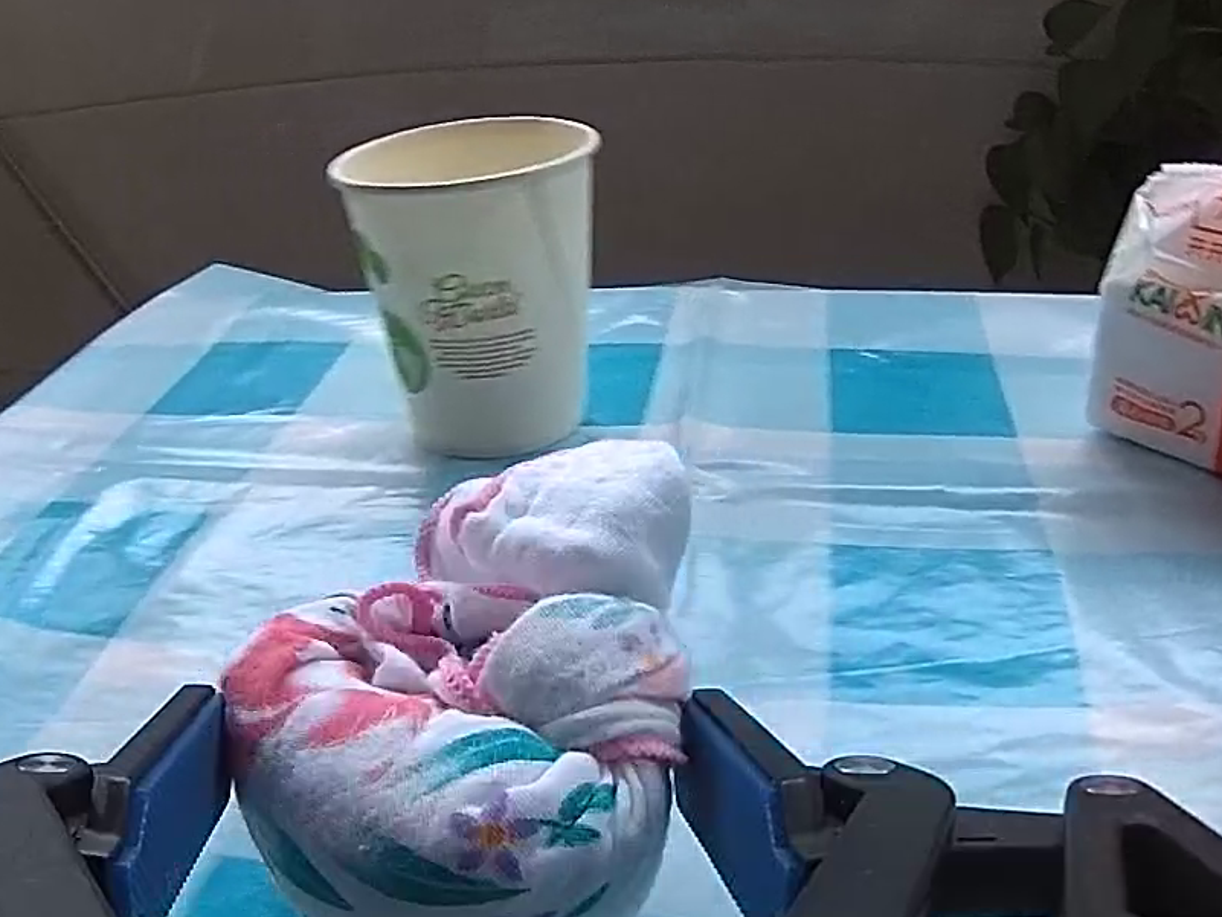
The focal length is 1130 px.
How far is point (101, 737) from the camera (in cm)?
22.2
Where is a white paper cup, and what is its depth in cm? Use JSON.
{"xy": [469, 217], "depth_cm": 27.2}
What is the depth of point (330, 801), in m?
0.111
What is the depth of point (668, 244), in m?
0.922
